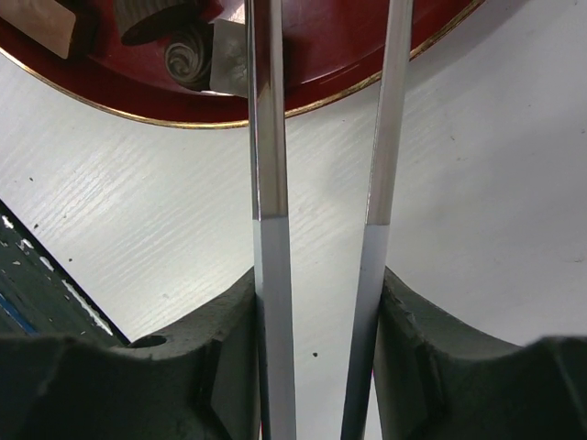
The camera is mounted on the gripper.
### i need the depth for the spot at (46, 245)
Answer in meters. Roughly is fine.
0.26 m.

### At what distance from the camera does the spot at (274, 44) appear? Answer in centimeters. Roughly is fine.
9 cm.

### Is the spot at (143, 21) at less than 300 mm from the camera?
Yes.

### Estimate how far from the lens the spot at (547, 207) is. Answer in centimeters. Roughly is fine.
16 cm.

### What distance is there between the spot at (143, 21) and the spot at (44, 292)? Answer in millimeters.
204 mm.

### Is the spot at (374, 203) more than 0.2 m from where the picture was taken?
No.

